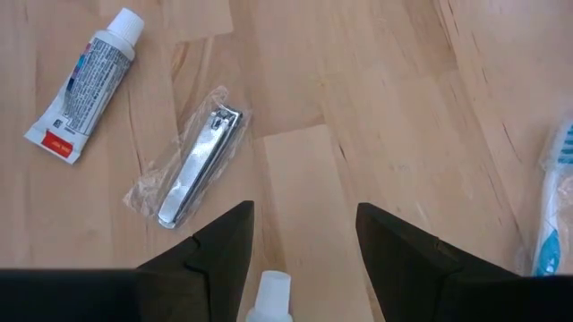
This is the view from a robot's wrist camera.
**A person stands in front of the camera, facing it. Which of their hands, right or left, is farther from the toothpaste tube?**
left

**If the camera were level and pointing due south, would the bagged silvery nail clipper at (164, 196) be toward the east or west?**
east

**If the camera rolled a full turn around its lens axis, which side of the image would the toothpaste tube be on, left or right?**
left

**Reading the image from its top edge downward, does the toothpaste tube come before the bagged silvery nail clipper?**
yes

